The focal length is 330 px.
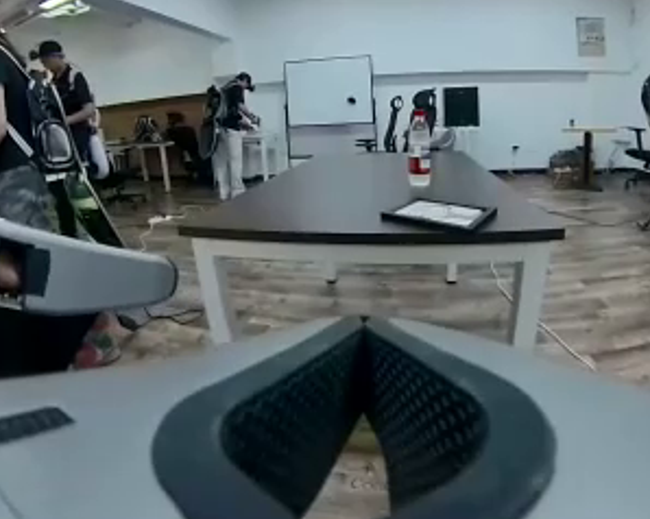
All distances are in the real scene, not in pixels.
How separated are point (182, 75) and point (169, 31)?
0.754m

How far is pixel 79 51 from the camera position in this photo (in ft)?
14.476

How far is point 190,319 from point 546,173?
4519 millimetres

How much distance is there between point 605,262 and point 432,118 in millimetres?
1575

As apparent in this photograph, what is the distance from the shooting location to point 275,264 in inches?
90.79

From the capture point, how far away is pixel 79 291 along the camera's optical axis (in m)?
0.125

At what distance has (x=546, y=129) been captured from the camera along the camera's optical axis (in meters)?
3.582

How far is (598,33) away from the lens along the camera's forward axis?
2794mm

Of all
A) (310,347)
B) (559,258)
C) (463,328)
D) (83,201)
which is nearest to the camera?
(310,347)

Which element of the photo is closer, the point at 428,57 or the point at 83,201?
the point at 83,201

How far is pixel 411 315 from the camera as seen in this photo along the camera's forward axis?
65.22 inches

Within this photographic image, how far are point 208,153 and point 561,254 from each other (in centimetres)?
388.3

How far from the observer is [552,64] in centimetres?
316.0

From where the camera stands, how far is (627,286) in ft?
4.724

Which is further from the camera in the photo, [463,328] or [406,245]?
[463,328]

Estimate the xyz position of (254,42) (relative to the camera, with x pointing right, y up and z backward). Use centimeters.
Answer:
(-109.3, 294.6, -392.1)

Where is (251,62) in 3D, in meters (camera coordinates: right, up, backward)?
(-1.114, 2.692, -4.048)

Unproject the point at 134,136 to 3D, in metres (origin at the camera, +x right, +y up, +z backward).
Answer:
(-3.166, 1.810, -4.808)

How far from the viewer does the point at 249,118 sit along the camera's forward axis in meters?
3.871

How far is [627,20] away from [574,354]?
4922 mm

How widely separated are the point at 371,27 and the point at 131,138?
416.9 cm

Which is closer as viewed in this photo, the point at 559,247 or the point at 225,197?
the point at 559,247

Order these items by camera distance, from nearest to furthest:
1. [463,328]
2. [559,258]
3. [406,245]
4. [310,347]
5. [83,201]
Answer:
[310,347], [406,245], [83,201], [463,328], [559,258]
